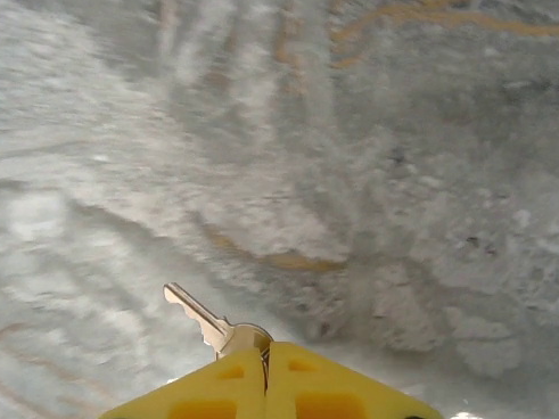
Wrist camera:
1. How far into the scene is the spot at pixel <481, 243>, counting from the camera?
Roughly 93mm.
2. Is the spot at pixel <137, 404> set back farther from the camera than the key seen at <199, 315>?
No.
3. Tell me the distance from the viewpoint to the spot at pixel <235, 91>.
Roughly 106mm.
